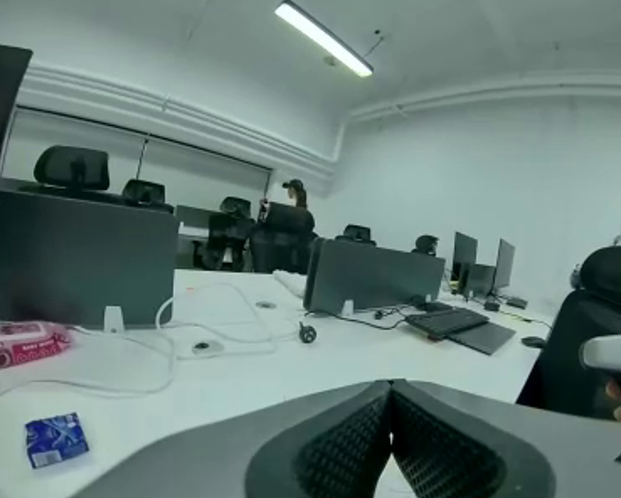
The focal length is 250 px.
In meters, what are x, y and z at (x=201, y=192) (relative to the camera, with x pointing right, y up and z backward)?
(-1.519, 0.763, -3.551)

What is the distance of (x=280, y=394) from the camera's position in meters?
0.40

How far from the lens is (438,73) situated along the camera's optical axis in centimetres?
261.9

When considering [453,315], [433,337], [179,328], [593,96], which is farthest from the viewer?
[593,96]

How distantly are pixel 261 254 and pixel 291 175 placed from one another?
8.925ft

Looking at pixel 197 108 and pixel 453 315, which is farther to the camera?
pixel 197 108

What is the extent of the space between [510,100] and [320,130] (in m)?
2.58

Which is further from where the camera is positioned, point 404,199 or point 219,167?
point 219,167

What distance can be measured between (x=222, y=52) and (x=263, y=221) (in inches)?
99.04

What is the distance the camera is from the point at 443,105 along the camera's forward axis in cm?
250.5

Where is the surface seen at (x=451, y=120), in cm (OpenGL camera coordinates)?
(162.2, 161.5, -258.0)

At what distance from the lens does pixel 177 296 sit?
795mm

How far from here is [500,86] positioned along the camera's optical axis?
71.93 inches

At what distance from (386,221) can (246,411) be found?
10.133 ft

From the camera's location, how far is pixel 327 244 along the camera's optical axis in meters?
0.76

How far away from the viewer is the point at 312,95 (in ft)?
11.33

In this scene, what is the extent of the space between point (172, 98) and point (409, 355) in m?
3.19

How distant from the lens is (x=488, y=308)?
1.19 metres

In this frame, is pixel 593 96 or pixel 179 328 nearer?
pixel 179 328

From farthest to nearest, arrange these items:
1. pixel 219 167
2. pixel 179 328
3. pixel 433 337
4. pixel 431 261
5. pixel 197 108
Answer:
pixel 219 167
pixel 197 108
pixel 431 261
pixel 433 337
pixel 179 328

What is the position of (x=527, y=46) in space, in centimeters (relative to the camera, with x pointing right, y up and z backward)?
(203.2, 218.8, -158.5)

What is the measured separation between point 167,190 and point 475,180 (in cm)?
374.6

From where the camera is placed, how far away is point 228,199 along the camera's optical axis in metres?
2.82
